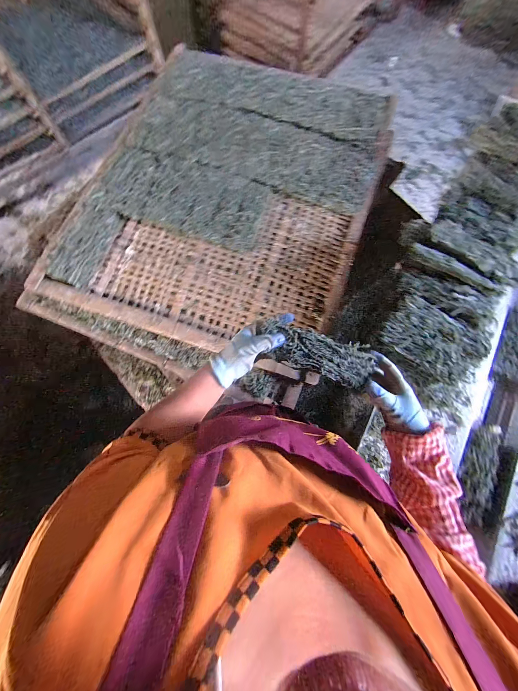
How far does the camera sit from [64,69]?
1.595 metres

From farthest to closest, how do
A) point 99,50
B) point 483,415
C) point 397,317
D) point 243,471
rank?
point 99,50
point 483,415
point 397,317
point 243,471

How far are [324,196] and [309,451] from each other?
68.5 cm

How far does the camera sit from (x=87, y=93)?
1.689m

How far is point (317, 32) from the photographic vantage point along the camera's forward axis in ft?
5.704

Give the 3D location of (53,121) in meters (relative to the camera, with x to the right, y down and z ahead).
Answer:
(-1.427, -1.550, 1.677)

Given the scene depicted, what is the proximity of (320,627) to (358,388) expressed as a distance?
1.064 ft

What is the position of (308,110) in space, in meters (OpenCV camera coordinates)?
(0.157, -0.737, 0.758)

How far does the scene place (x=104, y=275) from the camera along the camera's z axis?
0.639 meters

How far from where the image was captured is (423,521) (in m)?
0.360

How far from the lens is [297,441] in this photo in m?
0.284

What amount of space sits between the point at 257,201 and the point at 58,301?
1.968 feet

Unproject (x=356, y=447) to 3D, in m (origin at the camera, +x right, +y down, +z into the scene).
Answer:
(0.221, 0.230, 0.547)

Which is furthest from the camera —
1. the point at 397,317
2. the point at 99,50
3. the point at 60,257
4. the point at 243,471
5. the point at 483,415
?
the point at 99,50

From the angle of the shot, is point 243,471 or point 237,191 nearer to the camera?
point 243,471

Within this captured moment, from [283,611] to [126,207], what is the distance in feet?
2.735

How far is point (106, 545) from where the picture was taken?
0.149m

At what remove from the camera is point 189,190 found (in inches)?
26.04

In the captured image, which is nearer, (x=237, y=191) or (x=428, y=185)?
(x=237, y=191)

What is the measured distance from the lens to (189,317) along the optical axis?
24.17 inches

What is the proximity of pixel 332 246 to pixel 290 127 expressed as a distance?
409 millimetres

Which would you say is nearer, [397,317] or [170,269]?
[397,317]

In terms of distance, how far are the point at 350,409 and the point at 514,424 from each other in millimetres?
388
